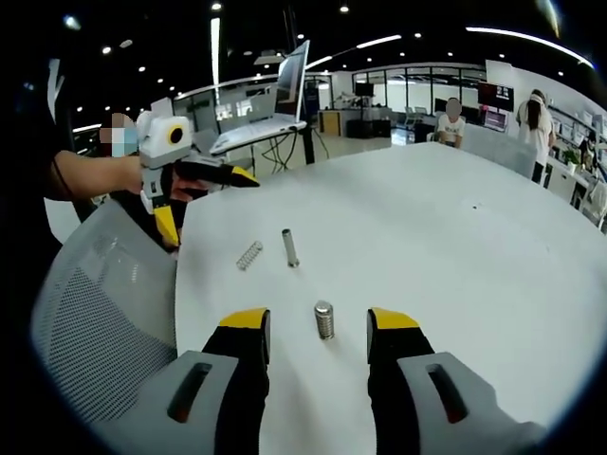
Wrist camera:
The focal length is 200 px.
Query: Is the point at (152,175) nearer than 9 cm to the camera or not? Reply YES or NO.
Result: NO
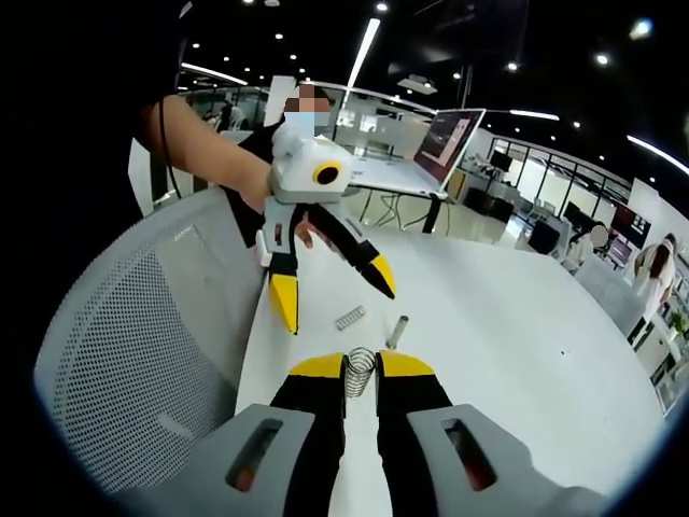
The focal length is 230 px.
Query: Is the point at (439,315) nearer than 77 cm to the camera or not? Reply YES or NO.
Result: YES
